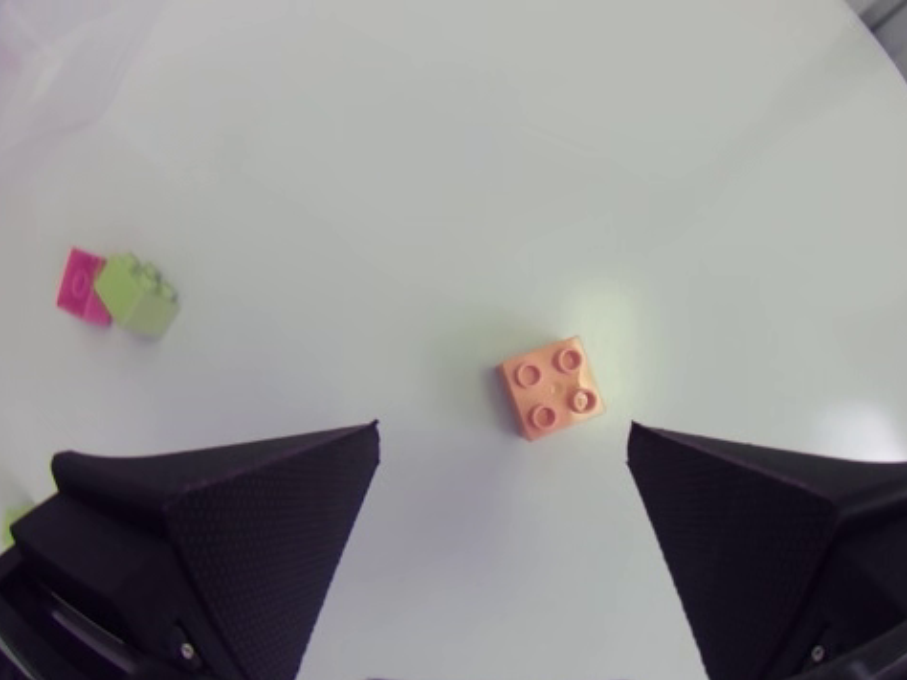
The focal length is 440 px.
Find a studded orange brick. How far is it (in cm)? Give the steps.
Pixel: (550, 380)
Edges: (537, 348), (565, 428)
Size in the image = sqrt((565 - 537)**2 + (428 - 348)**2) = 85 px
True size ~ 3.1 cm
Distance = focal length * true size / size in the image = 440 * 3.1 / 85 = 16.0 cm
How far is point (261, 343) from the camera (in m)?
0.163
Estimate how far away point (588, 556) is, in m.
0.168
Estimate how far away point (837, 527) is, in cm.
3.7
